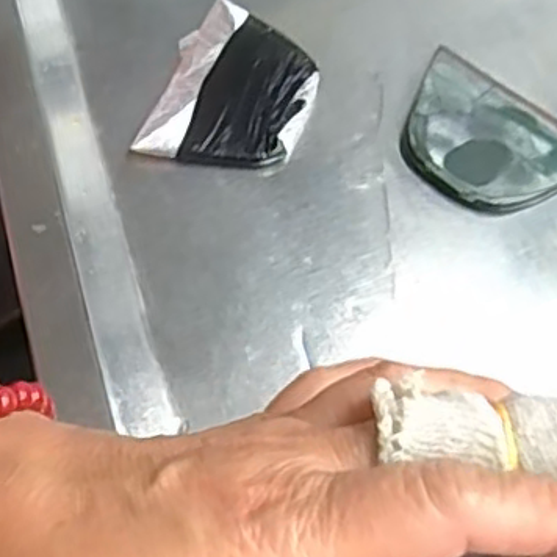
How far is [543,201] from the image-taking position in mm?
362

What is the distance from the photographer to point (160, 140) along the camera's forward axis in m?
0.358

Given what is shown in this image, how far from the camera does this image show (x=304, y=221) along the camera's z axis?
1.160 ft

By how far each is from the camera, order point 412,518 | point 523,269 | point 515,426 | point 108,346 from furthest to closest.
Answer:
1. point 523,269
2. point 108,346
3. point 515,426
4. point 412,518

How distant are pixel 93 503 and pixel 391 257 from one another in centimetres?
18.4

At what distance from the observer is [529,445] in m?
0.204

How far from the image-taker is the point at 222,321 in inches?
13.13

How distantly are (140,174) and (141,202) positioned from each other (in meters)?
0.014

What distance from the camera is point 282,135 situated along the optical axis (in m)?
0.361

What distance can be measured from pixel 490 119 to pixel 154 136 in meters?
0.140

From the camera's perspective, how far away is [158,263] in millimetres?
340

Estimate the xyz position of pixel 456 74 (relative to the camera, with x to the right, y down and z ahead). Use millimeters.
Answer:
(76, -88, 385)

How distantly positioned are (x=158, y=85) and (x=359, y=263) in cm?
11.6

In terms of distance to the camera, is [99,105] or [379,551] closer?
[379,551]

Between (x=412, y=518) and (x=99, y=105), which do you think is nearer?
(x=412, y=518)

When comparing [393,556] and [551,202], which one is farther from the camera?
[551,202]

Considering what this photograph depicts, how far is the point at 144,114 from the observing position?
1.200ft

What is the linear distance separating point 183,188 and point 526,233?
0.450ft

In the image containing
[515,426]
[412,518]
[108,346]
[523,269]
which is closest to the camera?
[412,518]

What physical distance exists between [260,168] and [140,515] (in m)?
0.197

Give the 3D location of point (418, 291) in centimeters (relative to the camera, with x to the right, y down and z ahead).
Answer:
(5.3, 0.5, 34.5)

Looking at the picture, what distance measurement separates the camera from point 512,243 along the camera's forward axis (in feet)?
1.170

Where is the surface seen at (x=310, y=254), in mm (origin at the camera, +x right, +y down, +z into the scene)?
(12, -10, 348)
